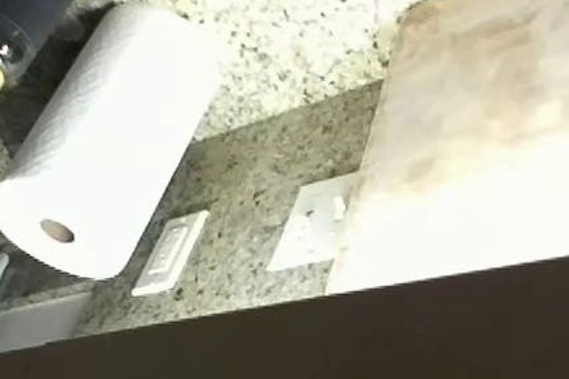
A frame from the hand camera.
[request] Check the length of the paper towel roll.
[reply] 32.2 cm.
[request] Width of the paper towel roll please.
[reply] 14.8 cm.
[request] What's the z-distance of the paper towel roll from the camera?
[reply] 100.9 cm.
